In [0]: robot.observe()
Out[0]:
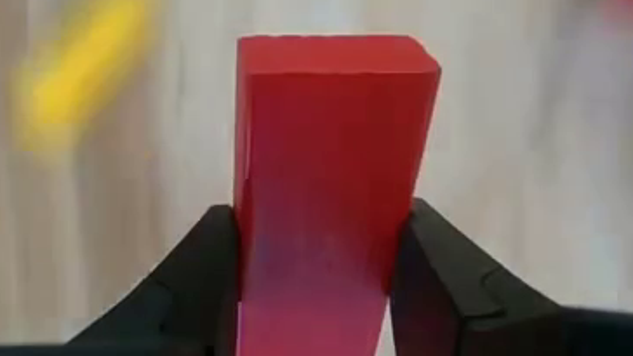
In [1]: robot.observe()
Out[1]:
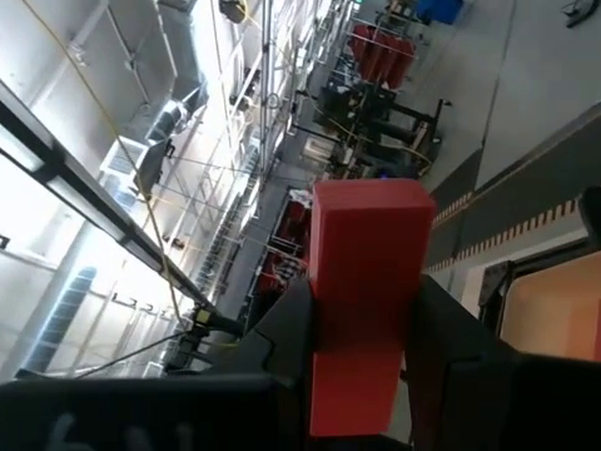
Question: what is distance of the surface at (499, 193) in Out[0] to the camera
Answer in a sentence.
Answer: I'd say 27.2 centimetres.

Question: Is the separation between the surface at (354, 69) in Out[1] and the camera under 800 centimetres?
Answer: yes

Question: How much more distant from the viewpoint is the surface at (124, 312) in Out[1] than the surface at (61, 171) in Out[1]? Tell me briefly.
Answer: Estimated 201.2 centimetres.

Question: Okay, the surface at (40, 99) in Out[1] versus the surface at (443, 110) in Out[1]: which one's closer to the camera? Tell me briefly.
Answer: Closer: the surface at (40, 99) in Out[1]

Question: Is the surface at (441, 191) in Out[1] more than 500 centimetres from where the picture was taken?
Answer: no

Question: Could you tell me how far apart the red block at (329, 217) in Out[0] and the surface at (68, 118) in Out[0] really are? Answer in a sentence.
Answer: It's about 16.6 centimetres.

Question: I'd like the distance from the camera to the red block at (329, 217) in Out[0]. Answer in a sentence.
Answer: Its depth is about 9.2 centimetres.

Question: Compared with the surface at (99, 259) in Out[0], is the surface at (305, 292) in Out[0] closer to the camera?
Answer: yes

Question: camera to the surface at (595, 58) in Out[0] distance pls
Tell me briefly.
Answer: Maybe 28.5 centimetres.

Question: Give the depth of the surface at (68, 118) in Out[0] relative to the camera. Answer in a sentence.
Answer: It's about 21.9 centimetres away.

